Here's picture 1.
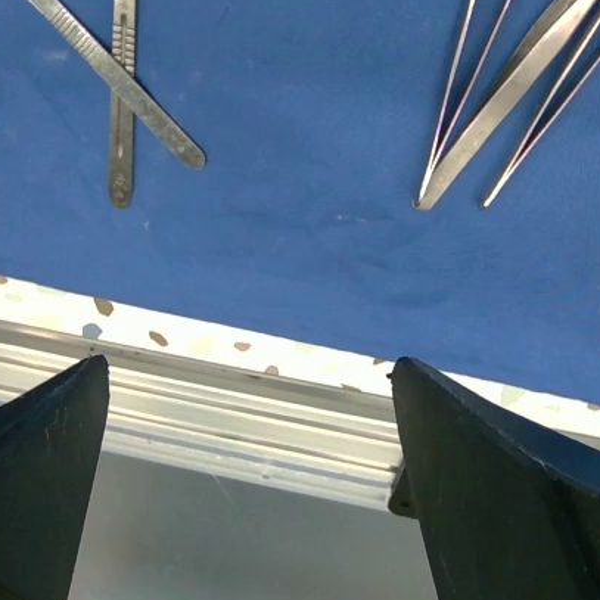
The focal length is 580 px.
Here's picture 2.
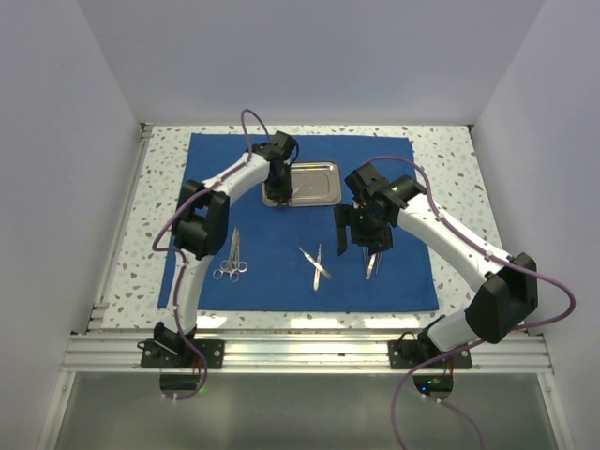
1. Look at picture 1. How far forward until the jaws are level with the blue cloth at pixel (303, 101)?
Approximately 12.8 cm.
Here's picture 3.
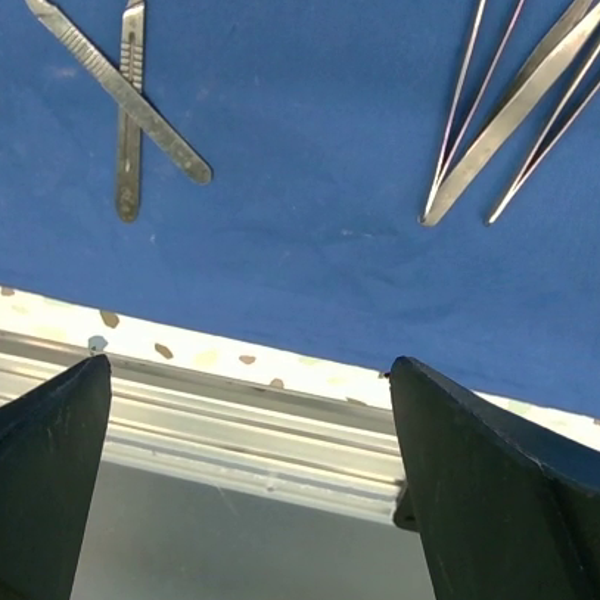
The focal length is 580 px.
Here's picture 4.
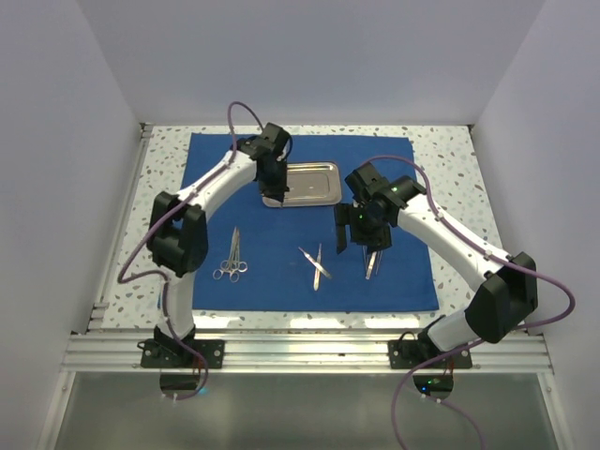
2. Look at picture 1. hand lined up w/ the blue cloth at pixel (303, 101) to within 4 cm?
yes
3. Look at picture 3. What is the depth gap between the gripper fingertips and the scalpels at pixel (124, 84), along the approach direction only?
Something like 13.8 cm.
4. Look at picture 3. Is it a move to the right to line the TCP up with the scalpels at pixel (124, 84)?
no
